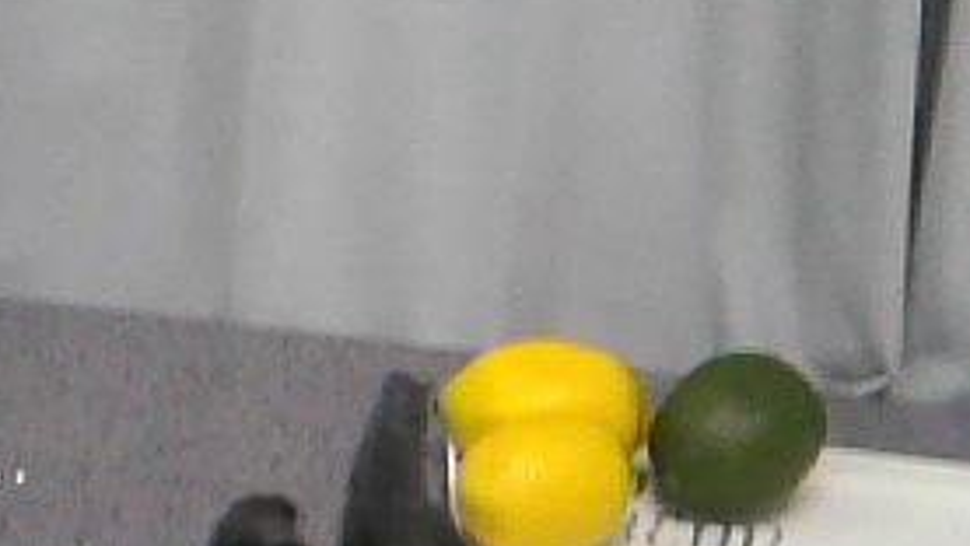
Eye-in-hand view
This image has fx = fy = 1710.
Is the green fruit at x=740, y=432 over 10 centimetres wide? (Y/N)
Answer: N
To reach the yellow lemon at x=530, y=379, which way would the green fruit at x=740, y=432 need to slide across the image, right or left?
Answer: left
